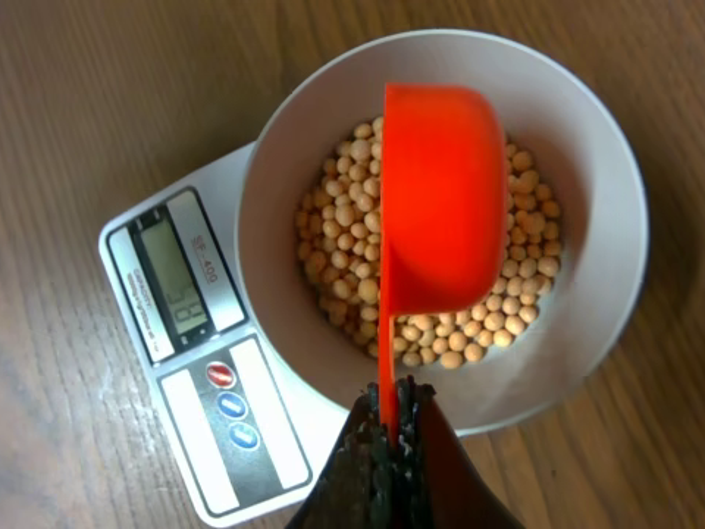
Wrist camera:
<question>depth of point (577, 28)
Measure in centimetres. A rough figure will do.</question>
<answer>I'd estimate 21 centimetres.</answer>
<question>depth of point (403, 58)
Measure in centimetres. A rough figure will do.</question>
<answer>I'd estimate 15 centimetres.</answer>
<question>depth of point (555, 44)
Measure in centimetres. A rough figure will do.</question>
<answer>I'd estimate 21 centimetres.</answer>
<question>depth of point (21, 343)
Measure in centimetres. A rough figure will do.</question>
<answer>I'd estimate 26 centimetres.</answer>
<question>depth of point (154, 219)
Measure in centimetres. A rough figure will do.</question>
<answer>I'd estimate 23 centimetres.</answer>
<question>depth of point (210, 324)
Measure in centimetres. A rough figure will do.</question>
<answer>I'd estimate 22 centimetres.</answer>
